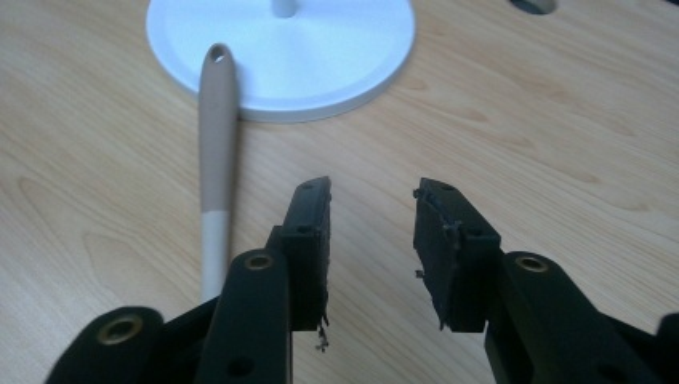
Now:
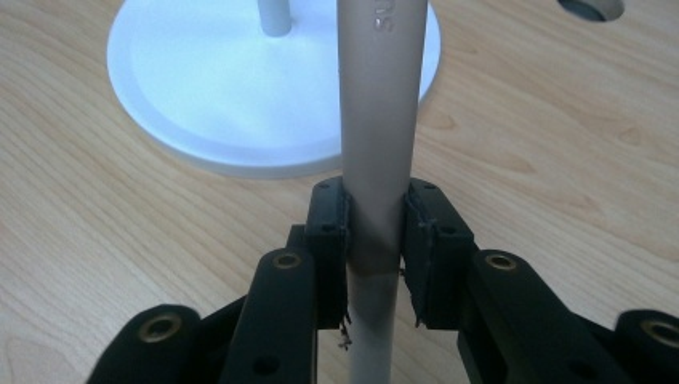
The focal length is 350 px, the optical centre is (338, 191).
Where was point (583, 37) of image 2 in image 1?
[526, 25]
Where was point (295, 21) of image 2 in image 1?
[300, 7]
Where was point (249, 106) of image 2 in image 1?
[265, 68]
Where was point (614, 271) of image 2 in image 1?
[543, 188]
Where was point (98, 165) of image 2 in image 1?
[143, 112]
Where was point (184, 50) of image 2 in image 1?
[210, 26]
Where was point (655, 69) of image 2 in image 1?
[579, 50]
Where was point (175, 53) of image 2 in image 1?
[202, 28]
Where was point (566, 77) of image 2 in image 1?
[512, 54]
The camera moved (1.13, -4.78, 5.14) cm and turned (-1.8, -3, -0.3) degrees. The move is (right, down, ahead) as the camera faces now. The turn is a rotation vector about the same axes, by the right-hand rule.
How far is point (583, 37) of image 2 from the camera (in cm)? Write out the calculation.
Same point in image 1: (526, 25)
Lens distortion: small
Corrected for the turn = (526, 25) rotated by (1.8, 3, 0.3) degrees = (555, 7)
Shift in y = 7 - 37 = -30 px
Pixels from centre = 7 - 191 = -184 px
Depth = (focal length * move down - pixels from centre * move ahead) / shift = (350 * (-4.78) - (-184) * 5.14) / (-30) = (-1673 - (-945.76)) / (-30) = -727.24 / (-30) = 24.2 cm
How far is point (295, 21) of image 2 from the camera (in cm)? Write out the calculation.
Same point in image 1: (300, 7)
Lens distortion: small
Corrected for the turn = (300, 7) rotated by (1.8, 3, 0.3) degrees = (319, -7)
Shift in y = -7 - 21 = -28 px
Pixels from centre = -7 - 191 = -198 px
Depth = (focal length * move down - pixels from centre * move ahead) / shift = (350 * (-4.78) - (-198) * 5.14) / (-28) = (-1673 - (-1017.72)) / (-28) = -655.28 / (-28) = 23.4 cm
